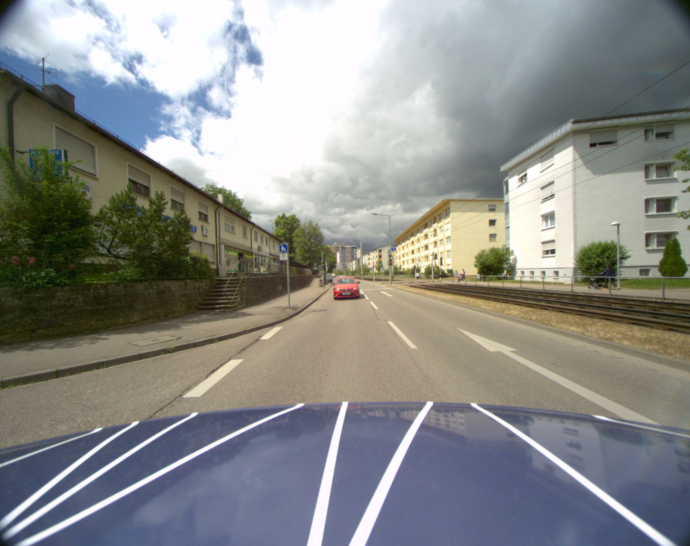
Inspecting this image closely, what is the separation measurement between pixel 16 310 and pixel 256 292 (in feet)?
30.0

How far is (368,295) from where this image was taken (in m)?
19.0

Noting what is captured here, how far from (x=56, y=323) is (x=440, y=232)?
53.8 m

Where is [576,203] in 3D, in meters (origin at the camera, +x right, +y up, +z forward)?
(19.10, 5.69, 20.70)

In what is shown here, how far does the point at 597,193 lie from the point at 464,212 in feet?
84.9

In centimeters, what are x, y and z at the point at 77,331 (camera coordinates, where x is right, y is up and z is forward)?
(-668, -146, 626)

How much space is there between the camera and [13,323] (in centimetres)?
544

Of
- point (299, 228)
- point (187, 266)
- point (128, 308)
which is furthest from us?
point (299, 228)

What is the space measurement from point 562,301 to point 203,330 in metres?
15.9

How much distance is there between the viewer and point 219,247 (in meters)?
21.6

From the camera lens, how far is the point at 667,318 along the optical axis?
26.9 ft

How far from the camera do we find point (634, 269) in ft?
66.8

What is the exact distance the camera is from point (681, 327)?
6847 mm

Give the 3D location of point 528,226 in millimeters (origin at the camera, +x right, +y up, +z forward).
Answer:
(19193, 4774, 26258)

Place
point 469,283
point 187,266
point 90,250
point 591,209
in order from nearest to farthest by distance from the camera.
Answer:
point 90,250 → point 187,266 → point 591,209 → point 469,283

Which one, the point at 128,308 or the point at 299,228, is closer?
the point at 128,308

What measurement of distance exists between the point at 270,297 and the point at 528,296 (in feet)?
52.5

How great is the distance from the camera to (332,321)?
9.29 meters

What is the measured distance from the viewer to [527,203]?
1033 inches

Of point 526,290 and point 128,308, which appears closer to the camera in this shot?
point 128,308

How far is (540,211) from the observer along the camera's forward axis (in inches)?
953

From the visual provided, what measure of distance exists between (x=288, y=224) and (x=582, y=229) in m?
45.7

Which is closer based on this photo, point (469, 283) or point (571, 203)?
point (571, 203)
